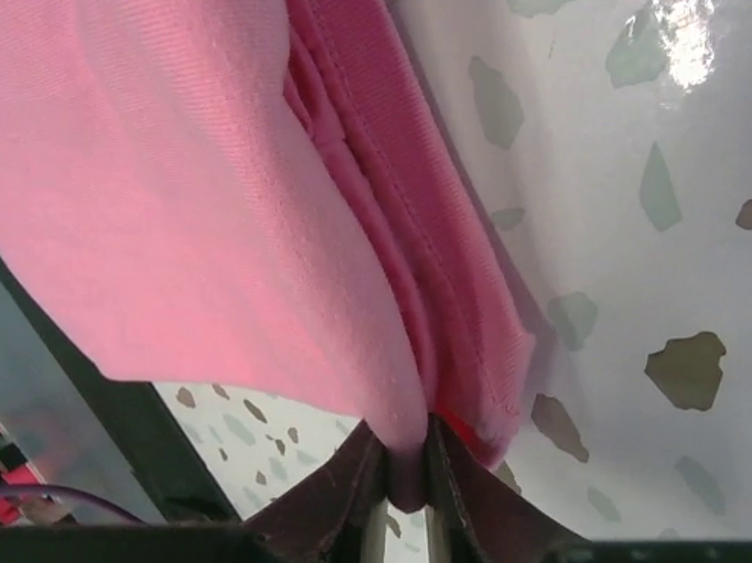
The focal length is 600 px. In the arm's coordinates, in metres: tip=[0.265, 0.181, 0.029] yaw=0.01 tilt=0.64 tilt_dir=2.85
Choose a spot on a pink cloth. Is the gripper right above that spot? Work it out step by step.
Pink cloth: at (317, 235)
Spot straight below the gripper: (451, 378)
Offset right in the picture ≈ -0.007 m
Offset up in the picture ≈ 0.059 m
Picture right, in the arm's axes = (cos(yaw), sin(yaw)) = (cos(0.01), sin(0.01)) = (1.000, 0.010)
Picture up, in the arm's axes = (-sin(yaw), cos(yaw)) = (-0.010, 1.000)
Move = offset right * picture right + offset up * picture up = -0.007 * (1.000, 0.010) + 0.059 * (-0.010, 1.000) = (-0.008, 0.059) m
Target = tip + move = (0.265, 0.181) + (-0.008, 0.059) = (0.257, 0.240) m
Length of the move = sqrt((-0.008)^2 + 0.059^2) = 0.060 m
Lined up (within 0.02 m)? 0.060 >= 0.02, so no
